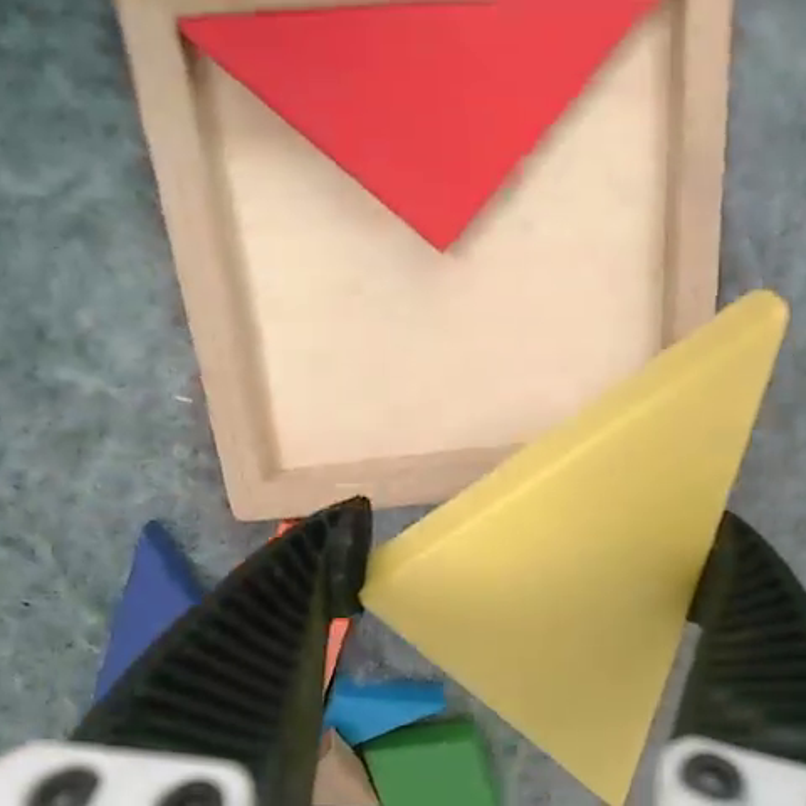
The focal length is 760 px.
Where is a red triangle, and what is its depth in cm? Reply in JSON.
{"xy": [430, 96], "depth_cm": 15.7}
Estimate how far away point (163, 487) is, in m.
0.198
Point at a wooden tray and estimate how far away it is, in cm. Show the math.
Position in the image: (378, 365)
Edges: (175, 259), (717, 259)
Size in pixels = 717 - 175 = 542 px
True size: about 12.5 cm
Depth = focal length * true size / size in pixels = 760 * 12.5 / 542 = 17.5 cm
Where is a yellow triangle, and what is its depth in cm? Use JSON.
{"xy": [546, 583], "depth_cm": 11.5}
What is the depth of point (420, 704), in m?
0.226
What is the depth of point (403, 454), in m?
0.198
